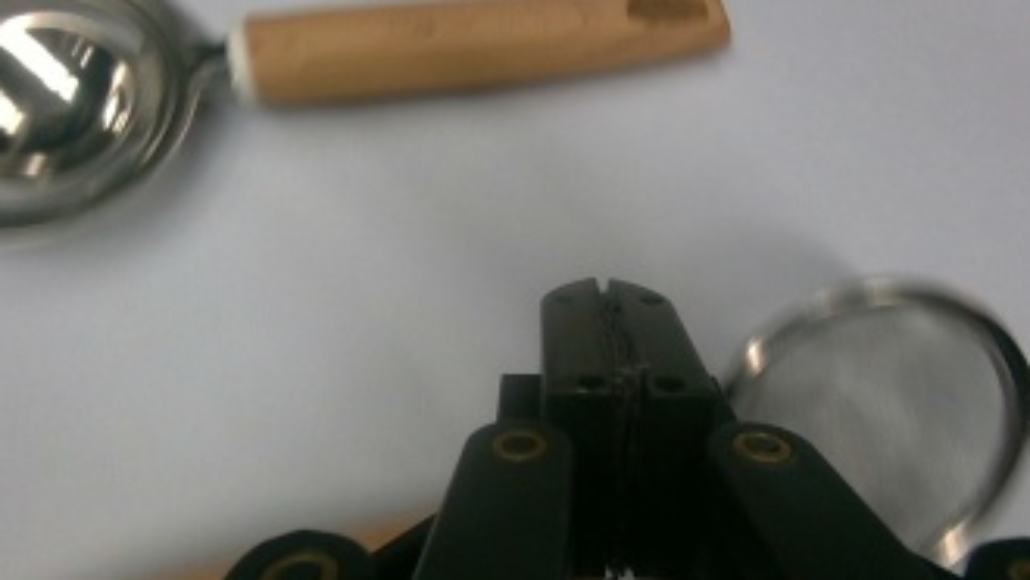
(1) hey, in this photo is the wooden handle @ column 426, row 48 on the left or right side of the small strainer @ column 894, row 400?
Solution: Left
(2) Is the wooden handle narrow enough to go between the gripper's fingers at their full opening of 0.79 cm? Write 1 for yes and 0 for no.
Solution: 0
(3) On screen, must the small strainer move down or up to reach the wooden handle?
Solution: Up
